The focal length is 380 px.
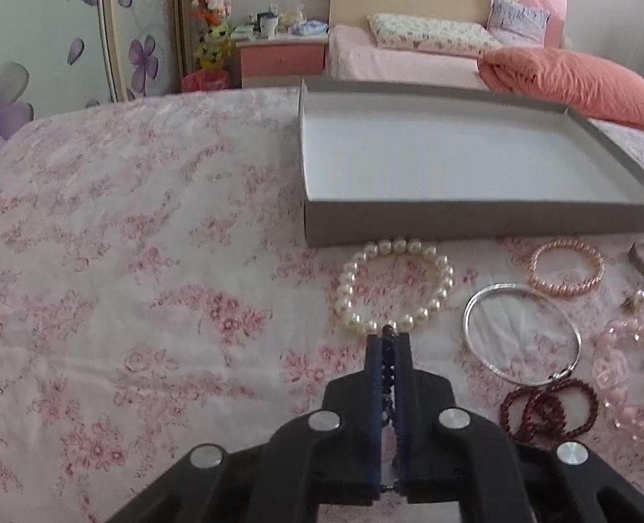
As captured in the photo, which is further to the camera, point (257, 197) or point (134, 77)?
point (134, 77)

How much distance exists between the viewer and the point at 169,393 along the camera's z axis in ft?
0.541

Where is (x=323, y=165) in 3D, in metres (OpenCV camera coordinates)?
(0.000, -0.076, 0.296)

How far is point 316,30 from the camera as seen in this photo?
1.722 m

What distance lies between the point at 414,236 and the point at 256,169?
0.460ft

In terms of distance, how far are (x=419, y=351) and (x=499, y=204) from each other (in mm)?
106

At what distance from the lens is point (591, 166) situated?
31.7 centimetres

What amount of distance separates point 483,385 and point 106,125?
0.446 m

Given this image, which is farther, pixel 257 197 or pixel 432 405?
pixel 257 197

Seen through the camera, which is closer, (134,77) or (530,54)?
(530,54)

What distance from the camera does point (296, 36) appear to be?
5.495 ft

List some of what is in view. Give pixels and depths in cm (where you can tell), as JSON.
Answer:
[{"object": "white pearl bracelet", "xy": [349, 292]}, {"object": "shallow grey box", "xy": [482, 221], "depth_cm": 22.5}, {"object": "pink pearl bracelet", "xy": [567, 290]}, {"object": "dark bead bracelet", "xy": [387, 382]}, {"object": "pink flower bracelet", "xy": [637, 406]}, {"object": "thin silver bangle", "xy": [522, 290]}]

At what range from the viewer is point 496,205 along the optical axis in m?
0.214

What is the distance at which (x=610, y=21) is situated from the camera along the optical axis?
1.703 m

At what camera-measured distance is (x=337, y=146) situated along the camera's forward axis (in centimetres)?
31.7

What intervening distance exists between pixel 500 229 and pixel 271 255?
0.486 ft

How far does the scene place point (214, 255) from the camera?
22.9 centimetres

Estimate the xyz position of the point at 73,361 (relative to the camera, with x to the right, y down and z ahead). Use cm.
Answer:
(-14.0, 5.4, 17.2)
